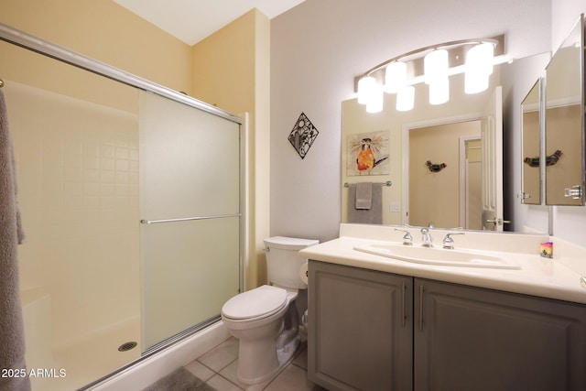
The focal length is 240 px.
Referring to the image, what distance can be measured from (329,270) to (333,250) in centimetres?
11

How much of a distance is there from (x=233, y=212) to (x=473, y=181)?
1719 millimetres

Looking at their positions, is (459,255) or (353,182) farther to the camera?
(353,182)

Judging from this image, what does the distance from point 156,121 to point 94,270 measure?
50.8 inches

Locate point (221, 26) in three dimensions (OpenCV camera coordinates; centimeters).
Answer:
(-70, -164, 228)

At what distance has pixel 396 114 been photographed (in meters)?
1.56

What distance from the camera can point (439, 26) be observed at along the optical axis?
1439 mm

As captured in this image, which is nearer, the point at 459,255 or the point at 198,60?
the point at 459,255

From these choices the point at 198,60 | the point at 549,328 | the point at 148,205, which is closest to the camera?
the point at 549,328

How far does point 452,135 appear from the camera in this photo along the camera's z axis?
1.39 m

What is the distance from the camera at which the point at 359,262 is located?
1.09 meters

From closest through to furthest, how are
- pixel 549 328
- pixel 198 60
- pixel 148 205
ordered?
1. pixel 549 328
2. pixel 148 205
3. pixel 198 60

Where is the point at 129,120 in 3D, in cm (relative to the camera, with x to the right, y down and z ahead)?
(-142, -65, 205)

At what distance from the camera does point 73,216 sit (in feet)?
5.74

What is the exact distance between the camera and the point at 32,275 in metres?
1.57

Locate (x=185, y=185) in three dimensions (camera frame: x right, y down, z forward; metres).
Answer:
(-0.78, -0.07, 1.70)

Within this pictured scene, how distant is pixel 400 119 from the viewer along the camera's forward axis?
1.55m

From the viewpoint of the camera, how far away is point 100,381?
1.23 metres

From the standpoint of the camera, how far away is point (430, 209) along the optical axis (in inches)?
57.0

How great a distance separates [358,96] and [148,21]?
2.08 m

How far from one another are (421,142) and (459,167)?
0.26 metres

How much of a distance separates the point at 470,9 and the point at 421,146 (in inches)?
31.4

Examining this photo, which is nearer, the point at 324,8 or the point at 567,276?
the point at 567,276
